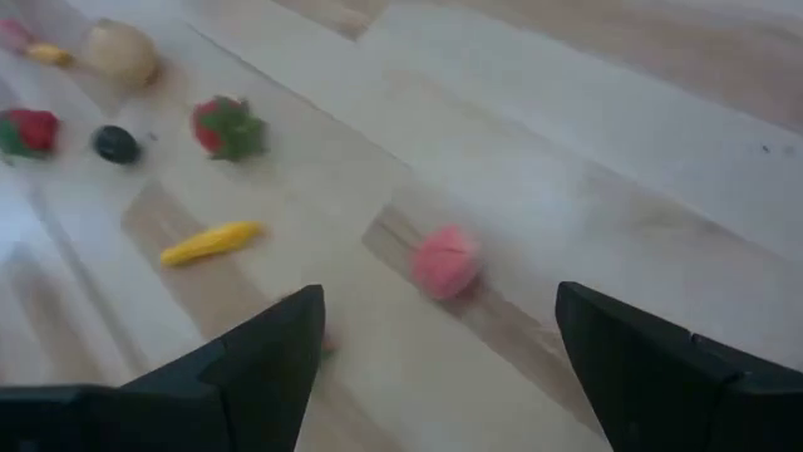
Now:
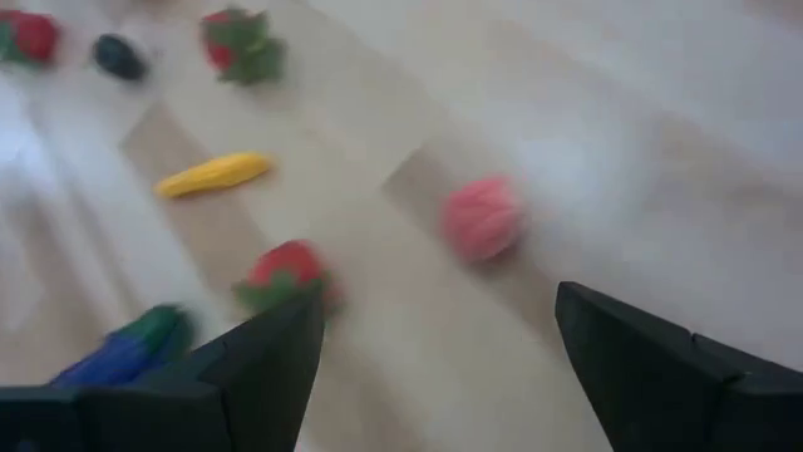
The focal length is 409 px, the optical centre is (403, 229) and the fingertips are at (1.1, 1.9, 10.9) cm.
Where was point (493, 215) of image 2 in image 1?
[455, 257]
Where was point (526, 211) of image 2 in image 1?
[482, 252]
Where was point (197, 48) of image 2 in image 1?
[189, 132]
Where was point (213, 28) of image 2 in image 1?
[202, 114]
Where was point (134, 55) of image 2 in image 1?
[131, 142]
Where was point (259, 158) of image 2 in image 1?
[251, 225]
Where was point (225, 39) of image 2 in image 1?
[213, 123]
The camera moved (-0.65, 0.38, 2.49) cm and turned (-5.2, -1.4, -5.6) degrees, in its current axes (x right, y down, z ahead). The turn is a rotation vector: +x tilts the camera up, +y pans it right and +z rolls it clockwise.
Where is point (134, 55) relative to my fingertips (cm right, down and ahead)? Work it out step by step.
Match in image 1: (131, 142)
Lens distortion: small
Corrected for the turn = (131, 142) rotated by (5.2, 1.4, 5.6) degrees = (150, 78)
Disparity in y = 78 − 55 = 23 px
Pixels from centre = 78 − 229 = -151 px
Depth = (focal length × move down − pixels from centre × move ahead) ÷ disparity = (409 × 0.38 − (-151) × 2.49) ÷ 23 = (155.42 − (-375.99)) ÷ 23 = 531.41 ÷ 23 = 23.1 cm
Right of the camera ≈ -15.4 cm
Down from the camera ≈ -9.9 cm
From the fingertips = (right, down, depth) − fingertips = (-15.4, -9.9, 23.1) − (1.1, 1.9, 10.9) = (-16.5, -11.8, 12.2) cm
Between the fingers? no
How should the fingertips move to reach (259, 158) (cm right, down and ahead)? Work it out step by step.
Match in image 1: (251, 225)
Lens distortion: small
Corrected for the turn = (251, 225) rotated by (5.2, 1.4, 5.6) degrees = (264, 174)
Disparity in y = 174 − 158 = 16 px
Pixels from centre = 174 − 229 = -55 px
Depth = (focal length × move down − pixels from centre × move ahead) ÷ disparity = (409 × 0.38 − (-55) × 2.49) ÷ 16 = (155.42 − (-136.95)) ÷ 16 = 292.37 ÷ 16 = 18.3 cm
Right of the camera = (x − centre x) × depth ÷ focal length = (259 − 403) × 18.3 ÷ 409 = -6.4 cm
Down from the camera = (y − centre y) × depth ÷ focal length = (158 − 229) × 18.3 ÷ 409 = -3.2 cm
From the fingertips = (right, down, depth) − fingertips = (-6.4, -3.2, 18.3) − (1.1, 1.9, 10.9) = (-7.5, -5.1, 7.4) cm
Between the fingers? no
